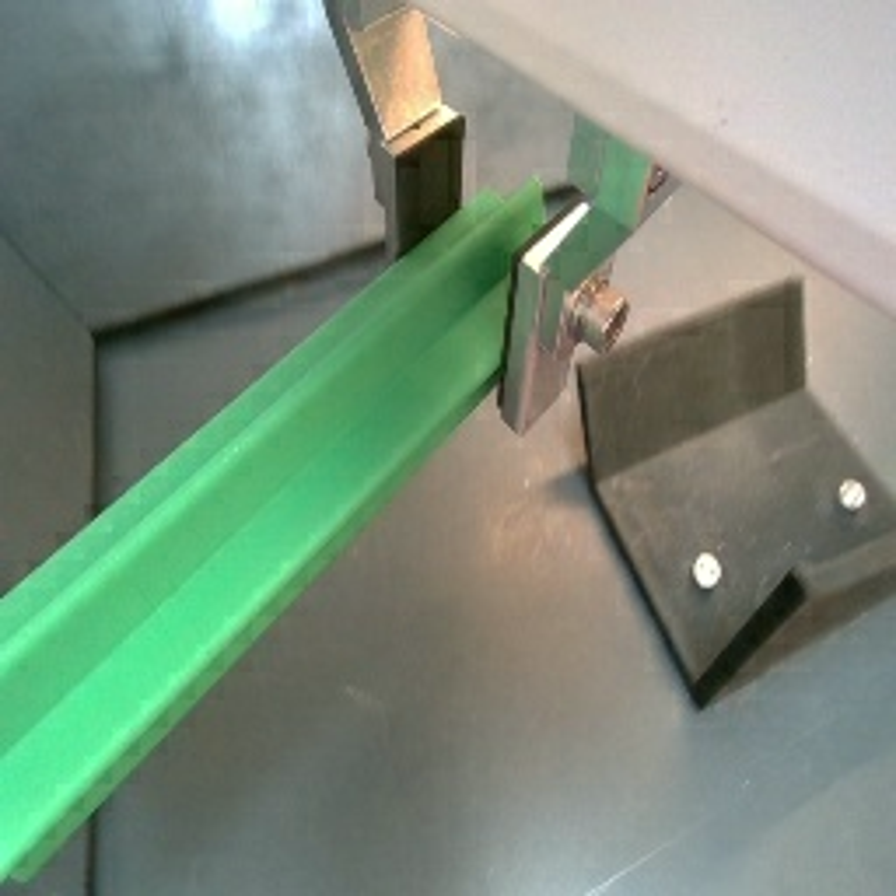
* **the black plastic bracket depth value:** 0.232 m
